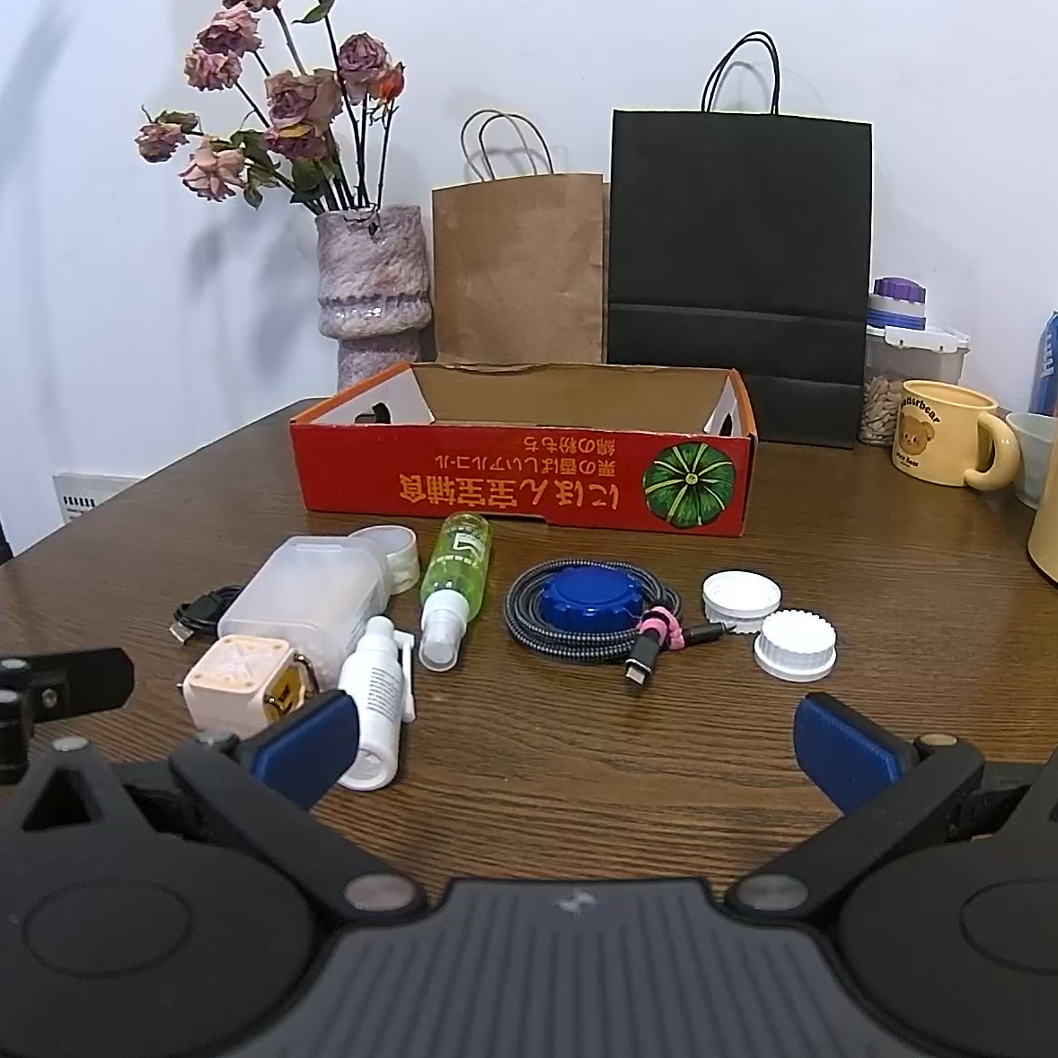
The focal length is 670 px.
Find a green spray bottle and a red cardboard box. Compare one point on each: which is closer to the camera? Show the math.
Green spray bottle: pixel (454, 577), depth ≈ 33.6 cm
Red cardboard box: pixel (630, 447), depth ≈ 41.9 cm
Compare the depths: 33.6 < 41.9
Answer: green spray bottle
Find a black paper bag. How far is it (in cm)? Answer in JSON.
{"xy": [739, 252], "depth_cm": 58.0}
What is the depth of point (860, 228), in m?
0.536
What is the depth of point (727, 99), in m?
0.606
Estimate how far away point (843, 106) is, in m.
0.577
